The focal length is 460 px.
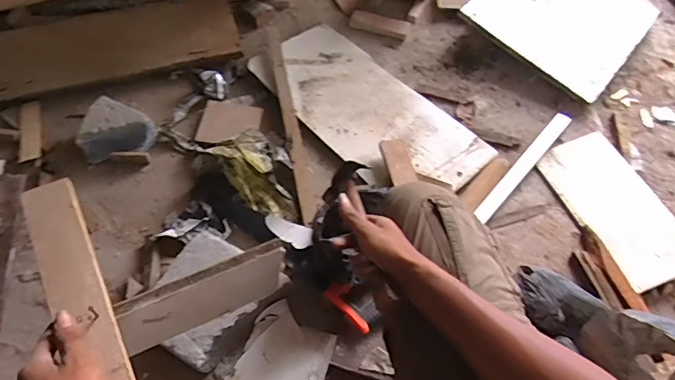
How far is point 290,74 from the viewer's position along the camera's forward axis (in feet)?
3.483

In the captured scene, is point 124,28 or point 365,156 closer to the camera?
point 365,156

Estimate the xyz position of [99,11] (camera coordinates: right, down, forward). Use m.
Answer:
(-0.580, -0.433, 1.099)

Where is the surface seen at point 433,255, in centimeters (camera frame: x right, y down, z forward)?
(11.9, 8.1, 56.8)

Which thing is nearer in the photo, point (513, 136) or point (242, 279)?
point (242, 279)

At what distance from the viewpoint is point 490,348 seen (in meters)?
0.456

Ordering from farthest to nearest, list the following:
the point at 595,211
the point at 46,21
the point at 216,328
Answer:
1. the point at 46,21
2. the point at 595,211
3. the point at 216,328

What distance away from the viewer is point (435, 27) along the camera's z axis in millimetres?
1192

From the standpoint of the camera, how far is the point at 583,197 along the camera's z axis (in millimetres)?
962

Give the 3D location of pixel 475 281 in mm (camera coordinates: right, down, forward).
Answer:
(161, 108, 538)

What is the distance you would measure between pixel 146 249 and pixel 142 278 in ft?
0.172

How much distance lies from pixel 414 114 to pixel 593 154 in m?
0.398

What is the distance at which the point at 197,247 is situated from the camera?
79.2cm

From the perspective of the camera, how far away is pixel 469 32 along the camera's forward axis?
112.7cm

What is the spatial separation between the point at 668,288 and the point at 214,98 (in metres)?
1.008

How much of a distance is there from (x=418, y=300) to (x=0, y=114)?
3.224 ft

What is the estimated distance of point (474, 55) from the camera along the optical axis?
3.704 feet

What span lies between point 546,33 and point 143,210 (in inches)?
41.83

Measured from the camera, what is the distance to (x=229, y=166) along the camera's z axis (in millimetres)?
878

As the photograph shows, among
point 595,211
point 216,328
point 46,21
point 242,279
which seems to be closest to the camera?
point 242,279

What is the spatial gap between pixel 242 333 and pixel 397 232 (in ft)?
1.162

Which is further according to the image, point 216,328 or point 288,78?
point 288,78

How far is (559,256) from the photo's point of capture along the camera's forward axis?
896 mm
